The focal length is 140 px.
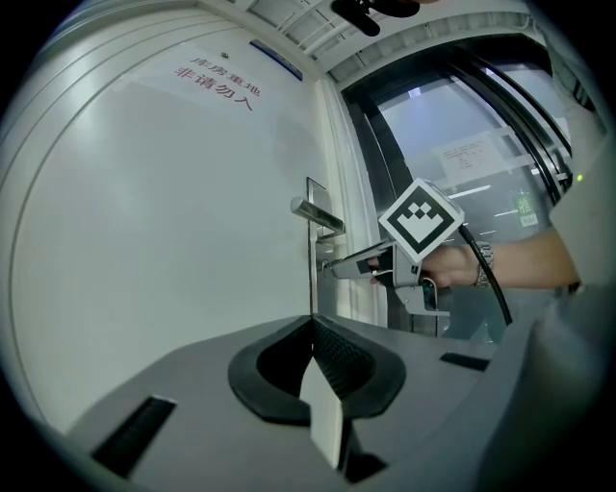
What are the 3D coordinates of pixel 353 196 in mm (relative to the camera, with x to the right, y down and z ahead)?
(128, -138, 389)

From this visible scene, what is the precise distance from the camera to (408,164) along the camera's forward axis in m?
0.604

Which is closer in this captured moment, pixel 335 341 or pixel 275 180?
pixel 335 341

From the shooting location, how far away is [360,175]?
0.442 m

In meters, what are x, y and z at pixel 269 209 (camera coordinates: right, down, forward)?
(-0.062, -0.058, 0.230)

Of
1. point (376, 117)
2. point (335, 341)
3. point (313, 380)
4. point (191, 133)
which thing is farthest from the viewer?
point (376, 117)

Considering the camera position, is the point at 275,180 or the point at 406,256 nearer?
the point at 406,256

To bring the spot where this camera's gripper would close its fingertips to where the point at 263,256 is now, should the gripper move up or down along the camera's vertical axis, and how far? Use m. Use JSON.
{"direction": "up", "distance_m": 0.037}

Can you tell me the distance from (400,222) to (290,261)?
173 millimetres

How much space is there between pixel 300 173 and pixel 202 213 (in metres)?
0.223

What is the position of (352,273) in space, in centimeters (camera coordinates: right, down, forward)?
(7.0, 4.5, 22.1)

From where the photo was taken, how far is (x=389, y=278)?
188 mm

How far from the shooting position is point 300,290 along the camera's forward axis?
0.246 metres

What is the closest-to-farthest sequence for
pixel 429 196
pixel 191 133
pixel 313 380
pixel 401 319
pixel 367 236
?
1. pixel 429 196
2. pixel 191 133
3. pixel 313 380
4. pixel 367 236
5. pixel 401 319

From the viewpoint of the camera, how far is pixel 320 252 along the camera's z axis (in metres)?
0.287

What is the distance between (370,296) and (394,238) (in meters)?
0.238

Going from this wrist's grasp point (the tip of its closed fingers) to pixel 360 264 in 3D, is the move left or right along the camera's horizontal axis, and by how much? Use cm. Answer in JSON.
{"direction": "right", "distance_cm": 6.8}

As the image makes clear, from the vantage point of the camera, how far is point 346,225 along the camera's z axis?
34.4cm

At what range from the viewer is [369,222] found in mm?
403

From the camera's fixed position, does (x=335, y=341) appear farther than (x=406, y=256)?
No

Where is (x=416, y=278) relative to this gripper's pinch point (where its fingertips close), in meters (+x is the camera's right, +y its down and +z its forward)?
(0.111, -0.017, 0.027)

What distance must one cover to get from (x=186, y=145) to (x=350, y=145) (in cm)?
50.7

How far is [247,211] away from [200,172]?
85 millimetres

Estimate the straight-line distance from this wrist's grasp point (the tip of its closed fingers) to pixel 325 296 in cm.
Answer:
17.7

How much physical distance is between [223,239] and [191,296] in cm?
7.8

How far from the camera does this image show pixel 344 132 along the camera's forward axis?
463 millimetres

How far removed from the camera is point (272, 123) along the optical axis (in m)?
0.265
